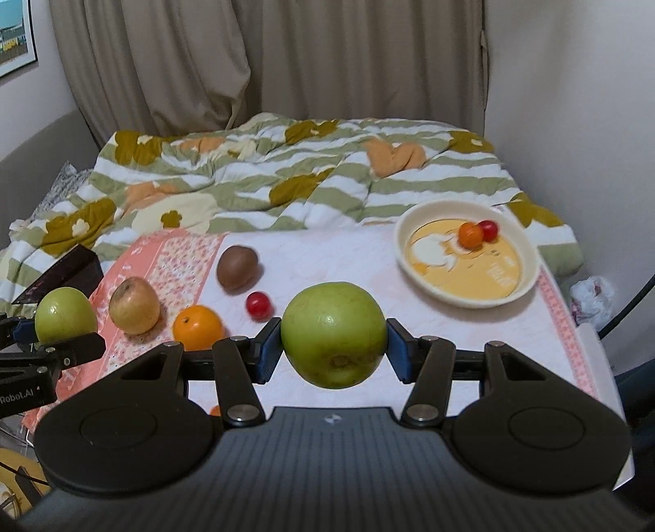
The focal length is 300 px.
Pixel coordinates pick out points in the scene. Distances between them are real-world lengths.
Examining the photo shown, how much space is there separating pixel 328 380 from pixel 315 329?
26 millimetres

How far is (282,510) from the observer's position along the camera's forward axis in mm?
32

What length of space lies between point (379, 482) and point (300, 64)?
153.5 centimetres

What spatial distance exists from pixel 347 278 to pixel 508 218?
25.4cm

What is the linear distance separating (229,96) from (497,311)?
1342 millimetres

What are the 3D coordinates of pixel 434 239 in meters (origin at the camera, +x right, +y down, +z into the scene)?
(0.145, -0.018, 0.414)

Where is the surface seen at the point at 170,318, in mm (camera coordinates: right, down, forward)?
(-210, 87, 351)

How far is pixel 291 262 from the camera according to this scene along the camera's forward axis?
40.9 cm

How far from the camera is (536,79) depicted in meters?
0.763

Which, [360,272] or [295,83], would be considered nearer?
[360,272]

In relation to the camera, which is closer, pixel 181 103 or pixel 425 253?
pixel 425 253

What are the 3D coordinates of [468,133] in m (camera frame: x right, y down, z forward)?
(0.572, -0.493, 1.115)

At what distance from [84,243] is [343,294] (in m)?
1.087

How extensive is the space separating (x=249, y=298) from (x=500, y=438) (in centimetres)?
32.2

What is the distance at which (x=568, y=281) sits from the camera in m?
0.576

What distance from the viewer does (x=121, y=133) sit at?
1.001 m

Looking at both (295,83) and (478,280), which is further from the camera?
(295,83)

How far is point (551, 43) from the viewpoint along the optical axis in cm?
60.9

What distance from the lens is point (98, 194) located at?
36.22 inches

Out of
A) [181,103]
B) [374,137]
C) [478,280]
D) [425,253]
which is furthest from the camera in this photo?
[181,103]

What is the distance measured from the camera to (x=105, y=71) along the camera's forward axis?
1044 millimetres

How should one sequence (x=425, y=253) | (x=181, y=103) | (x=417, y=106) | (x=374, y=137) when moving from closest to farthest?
(x=425, y=253) < (x=374, y=137) < (x=181, y=103) < (x=417, y=106)

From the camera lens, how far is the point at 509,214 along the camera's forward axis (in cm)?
46.0
